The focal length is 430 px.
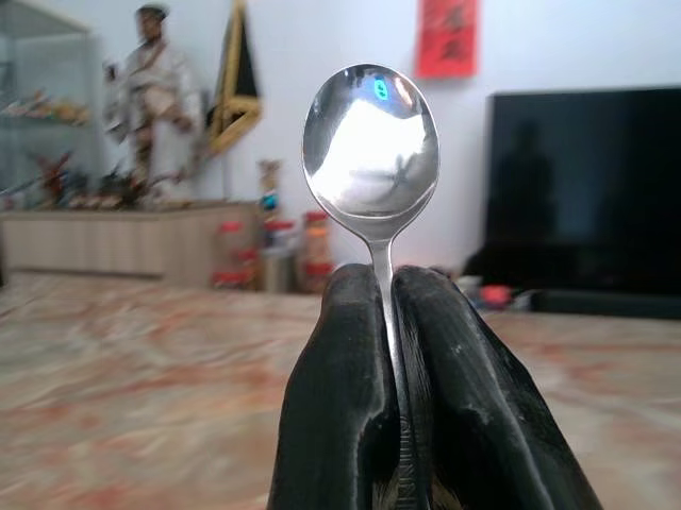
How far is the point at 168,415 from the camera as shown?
0.436 meters

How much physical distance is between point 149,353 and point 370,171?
572mm

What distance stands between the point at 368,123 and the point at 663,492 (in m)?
0.380

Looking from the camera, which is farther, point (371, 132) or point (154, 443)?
point (154, 443)

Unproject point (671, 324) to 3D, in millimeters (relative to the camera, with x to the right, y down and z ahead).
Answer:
(645, 141, 835)

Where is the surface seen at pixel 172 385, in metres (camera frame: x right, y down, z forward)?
(-0.195, 0.155, 0.502)

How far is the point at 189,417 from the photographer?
0.434 m

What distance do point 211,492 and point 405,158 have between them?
31.8 centimetres

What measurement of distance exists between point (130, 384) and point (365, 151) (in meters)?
0.498

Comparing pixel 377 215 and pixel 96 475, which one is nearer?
pixel 377 215

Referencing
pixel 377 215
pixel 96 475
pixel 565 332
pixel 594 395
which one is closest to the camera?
pixel 377 215

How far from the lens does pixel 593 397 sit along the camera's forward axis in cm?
46.7

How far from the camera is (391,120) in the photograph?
4.69 inches

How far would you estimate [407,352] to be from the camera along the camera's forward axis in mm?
76

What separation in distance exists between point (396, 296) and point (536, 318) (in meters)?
0.862

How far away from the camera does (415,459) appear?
70mm

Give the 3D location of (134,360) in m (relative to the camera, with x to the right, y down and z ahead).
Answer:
(-0.272, 0.144, 0.569)

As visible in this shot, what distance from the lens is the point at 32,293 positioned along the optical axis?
939 millimetres

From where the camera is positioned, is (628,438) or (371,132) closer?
(371,132)

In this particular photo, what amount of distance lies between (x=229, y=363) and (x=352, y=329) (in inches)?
20.92

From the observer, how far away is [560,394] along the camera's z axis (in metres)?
0.475

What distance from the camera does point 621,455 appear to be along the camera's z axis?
369 millimetres

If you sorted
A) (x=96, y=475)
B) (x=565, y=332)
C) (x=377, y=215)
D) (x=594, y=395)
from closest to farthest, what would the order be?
(x=377, y=215), (x=96, y=475), (x=594, y=395), (x=565, y=332)
